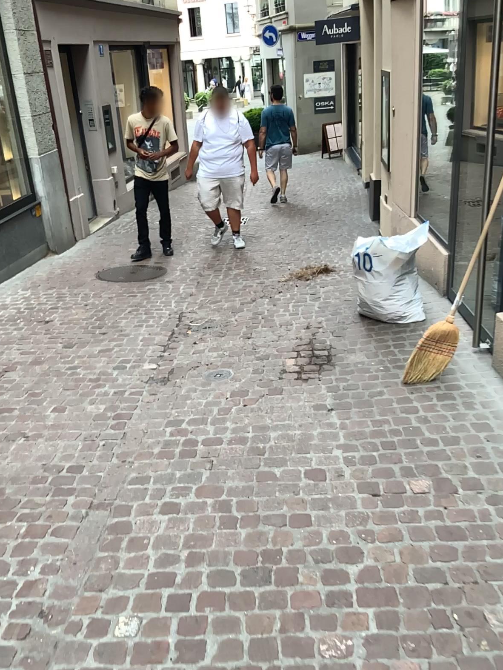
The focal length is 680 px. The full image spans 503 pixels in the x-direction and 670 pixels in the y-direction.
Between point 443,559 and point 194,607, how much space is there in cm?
87

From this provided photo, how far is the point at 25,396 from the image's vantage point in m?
3.99

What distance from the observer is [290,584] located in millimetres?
2275

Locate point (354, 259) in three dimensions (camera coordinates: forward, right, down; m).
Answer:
(4.67, 0.70, -0.51)

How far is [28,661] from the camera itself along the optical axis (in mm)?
2035

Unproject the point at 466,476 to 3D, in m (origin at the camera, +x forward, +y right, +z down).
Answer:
(2.82, 0.89, 0.59)

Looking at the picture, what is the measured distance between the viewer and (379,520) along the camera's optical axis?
102 inches

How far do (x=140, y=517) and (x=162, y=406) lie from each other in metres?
1.08

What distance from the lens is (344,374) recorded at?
3967 mm

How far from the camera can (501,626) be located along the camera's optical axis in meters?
2.03

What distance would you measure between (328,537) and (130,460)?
110 cm

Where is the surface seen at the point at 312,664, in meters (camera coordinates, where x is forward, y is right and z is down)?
(1.95, 0.18, 0.95)

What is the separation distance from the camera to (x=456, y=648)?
1.97 meters

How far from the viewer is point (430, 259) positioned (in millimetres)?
4642

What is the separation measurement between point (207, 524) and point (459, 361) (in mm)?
1975

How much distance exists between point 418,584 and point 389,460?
0.81m

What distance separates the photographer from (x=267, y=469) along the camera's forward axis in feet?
9.86

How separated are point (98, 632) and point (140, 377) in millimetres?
2153
